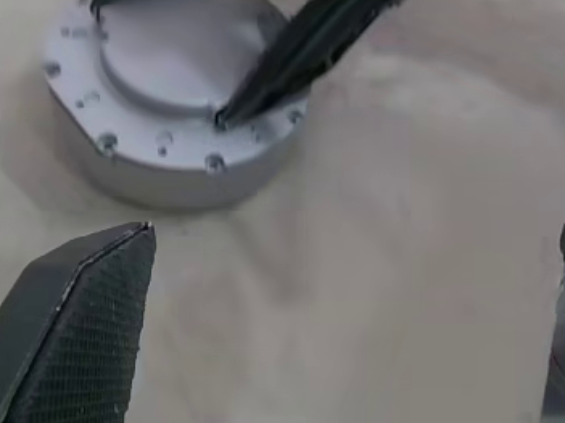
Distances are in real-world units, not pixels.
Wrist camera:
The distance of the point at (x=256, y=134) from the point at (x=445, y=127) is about 9 cm.
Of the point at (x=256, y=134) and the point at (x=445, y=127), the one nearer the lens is the point at (x=256, y=134).
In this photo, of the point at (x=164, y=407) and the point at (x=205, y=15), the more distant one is the point at (x=205, y=15).
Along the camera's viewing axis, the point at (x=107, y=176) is 21 cm out.
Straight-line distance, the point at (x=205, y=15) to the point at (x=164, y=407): 14 cm.
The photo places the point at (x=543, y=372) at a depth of 20 cm.
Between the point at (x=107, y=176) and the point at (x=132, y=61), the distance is 4 cm.
